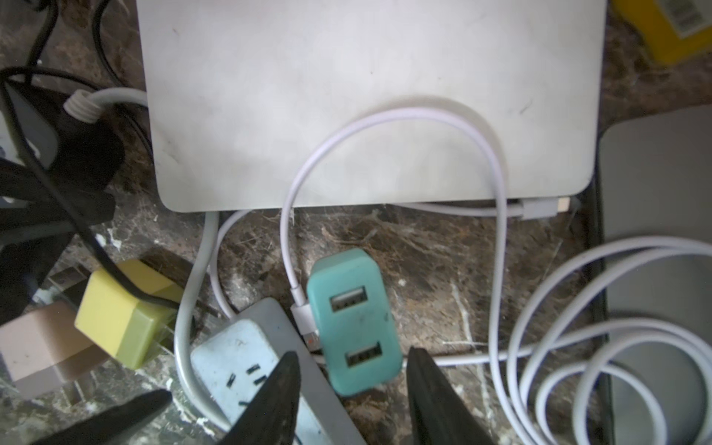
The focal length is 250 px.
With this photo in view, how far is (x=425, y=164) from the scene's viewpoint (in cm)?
11.8

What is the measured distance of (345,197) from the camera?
0.406 ft

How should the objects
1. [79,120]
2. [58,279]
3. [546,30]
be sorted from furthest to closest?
[58,279], [79,120], [546,30]

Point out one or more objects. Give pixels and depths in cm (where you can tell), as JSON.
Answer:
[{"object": "white cable", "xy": [385, 115]}, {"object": "laptop charger", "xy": [354, 319], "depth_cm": 9.9}]

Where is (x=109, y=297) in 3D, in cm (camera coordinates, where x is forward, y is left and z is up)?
(13.4, 13.1, -3.8)

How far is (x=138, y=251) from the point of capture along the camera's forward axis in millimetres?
158

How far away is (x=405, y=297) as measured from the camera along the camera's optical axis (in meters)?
0.143

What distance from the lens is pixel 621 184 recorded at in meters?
0.111

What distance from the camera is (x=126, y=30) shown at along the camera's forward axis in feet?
0.463

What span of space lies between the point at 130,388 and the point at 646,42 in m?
0.345

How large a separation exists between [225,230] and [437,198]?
0.391ft

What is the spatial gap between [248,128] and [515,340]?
0.165 meters

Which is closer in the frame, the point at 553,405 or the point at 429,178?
the point at 429,178

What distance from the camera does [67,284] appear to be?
16.5 cm

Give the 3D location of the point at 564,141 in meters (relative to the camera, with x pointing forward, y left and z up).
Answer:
(0.111, -0.094, 0.033)

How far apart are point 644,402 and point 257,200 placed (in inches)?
8.40

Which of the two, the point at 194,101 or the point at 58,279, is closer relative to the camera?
the point at 194,101

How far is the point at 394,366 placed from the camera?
0.099 m
